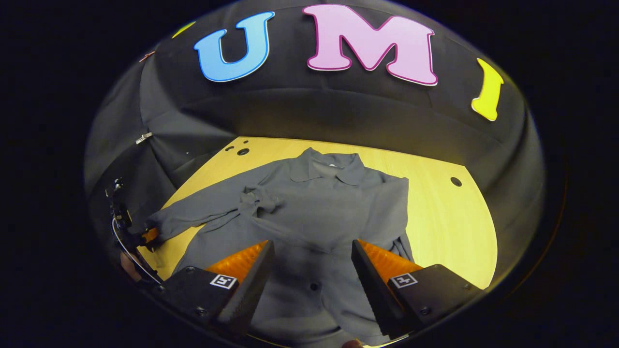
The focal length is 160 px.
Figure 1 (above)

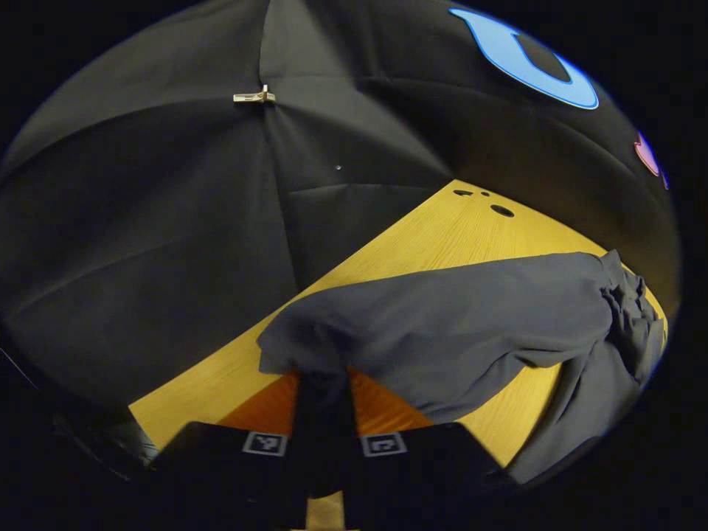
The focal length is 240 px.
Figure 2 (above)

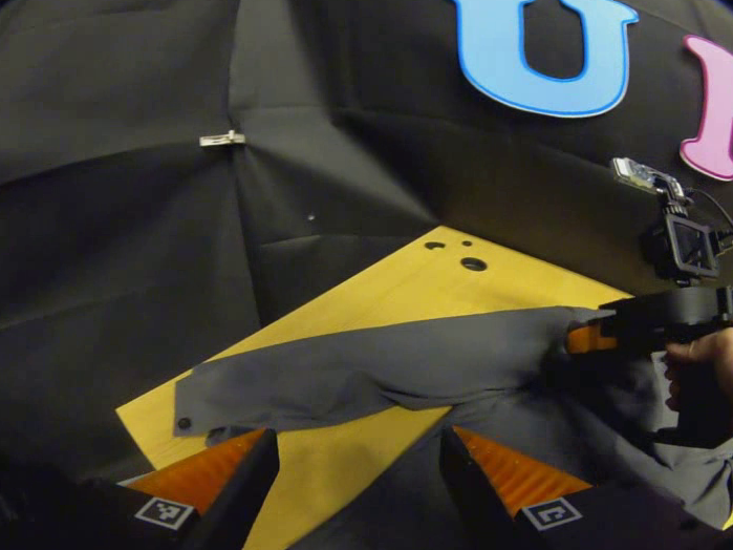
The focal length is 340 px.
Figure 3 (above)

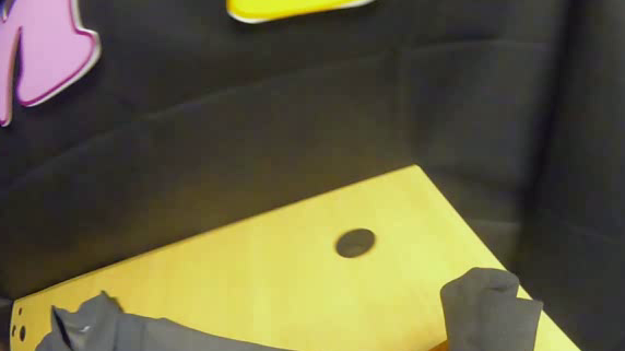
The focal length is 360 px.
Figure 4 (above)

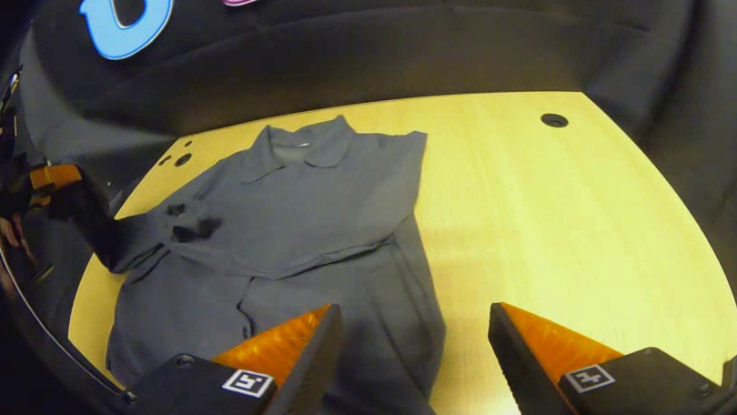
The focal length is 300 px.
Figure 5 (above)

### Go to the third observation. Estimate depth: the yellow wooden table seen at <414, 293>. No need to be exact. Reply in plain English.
Close to 0.54 meters.

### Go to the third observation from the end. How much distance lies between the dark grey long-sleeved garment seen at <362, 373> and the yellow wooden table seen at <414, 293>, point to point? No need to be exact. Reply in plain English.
Best guess: 0.22 meters.

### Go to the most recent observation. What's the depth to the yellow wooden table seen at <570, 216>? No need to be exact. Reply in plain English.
Looks like 0.29 meters.

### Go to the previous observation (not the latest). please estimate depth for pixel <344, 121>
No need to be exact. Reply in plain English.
0.49 meters, roughly.

